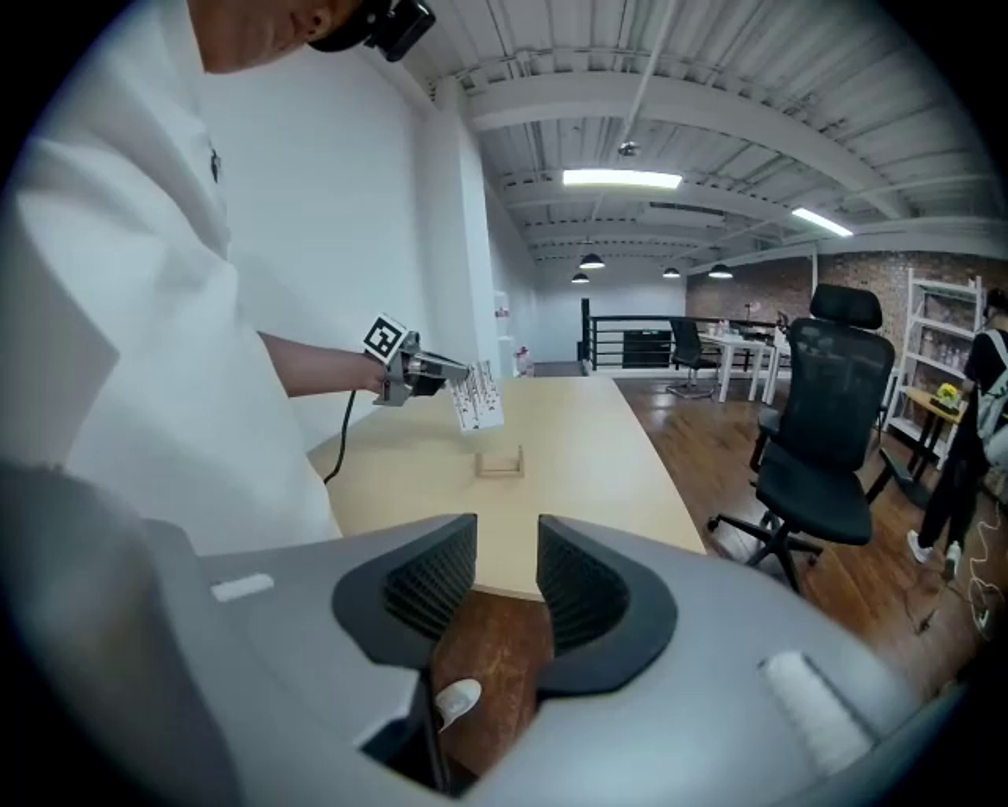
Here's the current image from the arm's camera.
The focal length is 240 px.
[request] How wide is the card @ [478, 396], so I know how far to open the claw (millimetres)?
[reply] I'd say 87 mm.
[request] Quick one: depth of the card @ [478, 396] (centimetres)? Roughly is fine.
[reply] I'd estimate 44 cm.
